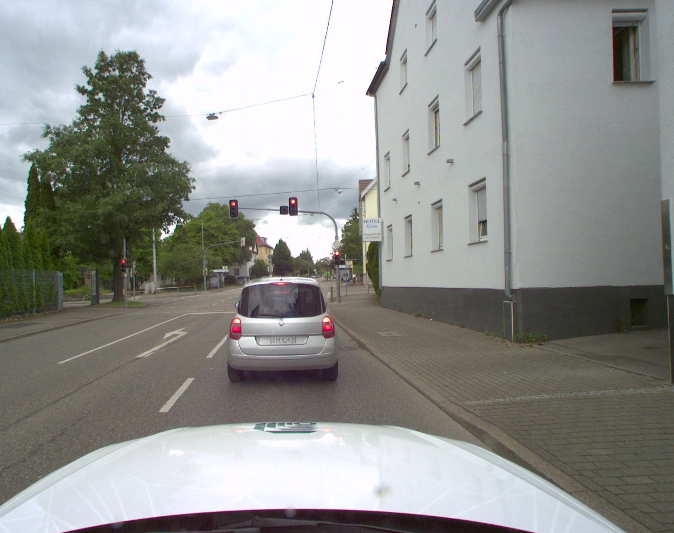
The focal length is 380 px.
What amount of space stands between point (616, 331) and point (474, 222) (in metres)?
3.55

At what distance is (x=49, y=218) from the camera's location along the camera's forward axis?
70.5 feet

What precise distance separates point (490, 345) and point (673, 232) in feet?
11.2

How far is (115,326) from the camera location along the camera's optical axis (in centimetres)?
1281

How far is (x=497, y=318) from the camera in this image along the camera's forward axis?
8.84 metres

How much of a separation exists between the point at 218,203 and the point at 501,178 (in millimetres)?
68414

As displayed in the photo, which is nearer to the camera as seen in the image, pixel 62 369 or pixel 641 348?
pixel 62 369

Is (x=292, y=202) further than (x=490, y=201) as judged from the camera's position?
Yes

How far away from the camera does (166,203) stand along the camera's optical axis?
25226 mm

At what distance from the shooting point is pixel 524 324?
8105mm

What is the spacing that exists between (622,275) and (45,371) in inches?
438

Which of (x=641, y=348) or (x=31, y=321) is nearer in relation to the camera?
(x=641, y=348)

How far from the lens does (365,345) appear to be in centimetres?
834

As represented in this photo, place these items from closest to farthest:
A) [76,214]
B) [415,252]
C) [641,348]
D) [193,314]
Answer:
[641,348] < [415,252] < [193,314] < [76,214]

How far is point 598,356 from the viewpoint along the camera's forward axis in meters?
6.65

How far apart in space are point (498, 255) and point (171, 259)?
154ft

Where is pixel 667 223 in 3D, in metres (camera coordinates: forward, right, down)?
(5.22, 3.86, -0.49)

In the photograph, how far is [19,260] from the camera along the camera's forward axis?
1458 centimetres

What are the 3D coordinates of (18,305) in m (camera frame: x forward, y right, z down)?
(14.49, -13.72, 1.65)

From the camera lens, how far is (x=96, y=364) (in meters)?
6.56

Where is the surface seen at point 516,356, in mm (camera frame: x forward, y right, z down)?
(6760, 2884, 1480)

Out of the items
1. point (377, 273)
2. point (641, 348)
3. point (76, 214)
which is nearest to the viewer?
point (641, 348)

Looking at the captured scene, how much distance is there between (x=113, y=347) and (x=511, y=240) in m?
9.15
